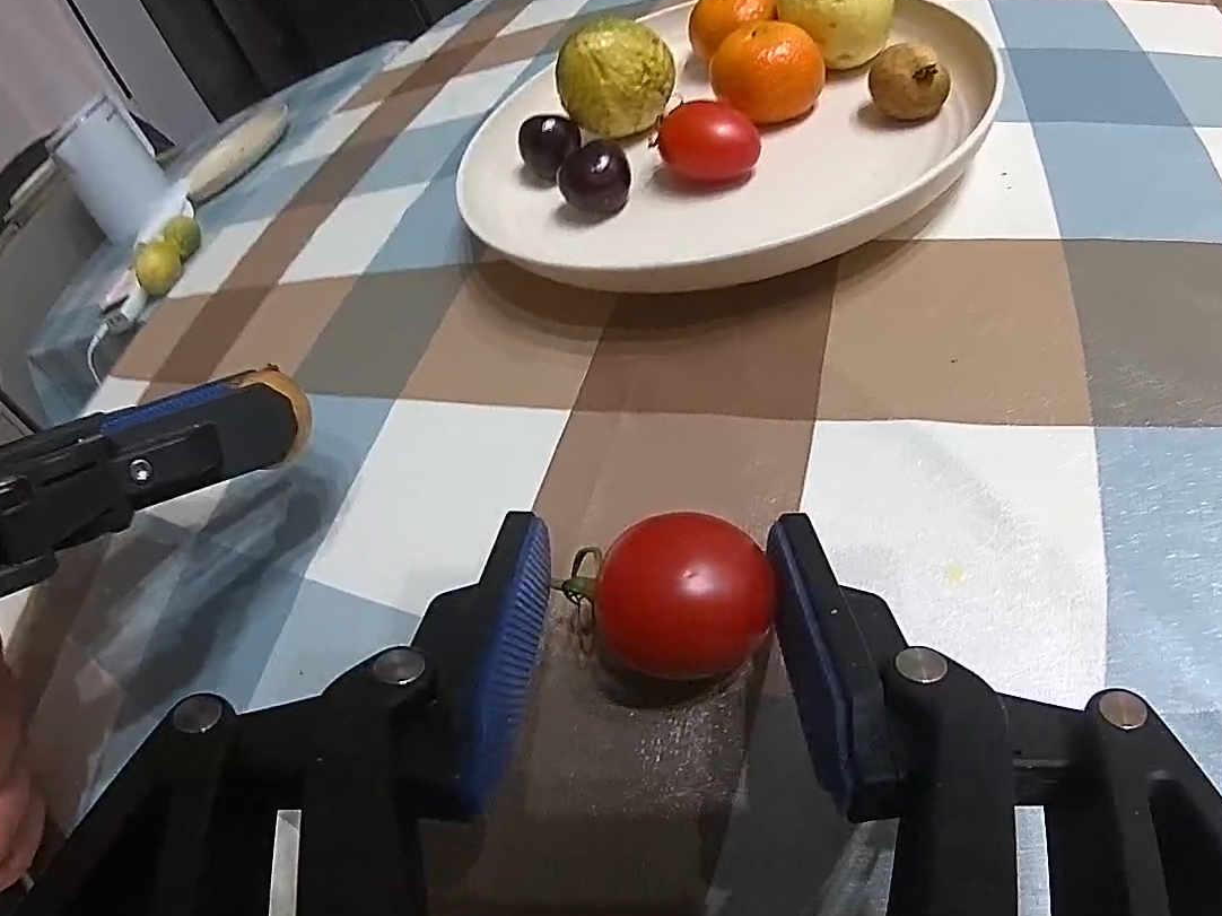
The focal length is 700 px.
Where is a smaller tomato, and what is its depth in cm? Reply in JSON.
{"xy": [708, 144], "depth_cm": 21.1}
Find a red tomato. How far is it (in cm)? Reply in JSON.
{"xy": [682, 602], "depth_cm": 10.5}
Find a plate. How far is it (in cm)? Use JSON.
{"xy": [839, 179], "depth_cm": 21.0}
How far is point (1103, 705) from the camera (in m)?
0.063
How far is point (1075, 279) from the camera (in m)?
0.159
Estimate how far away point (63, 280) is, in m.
0.901
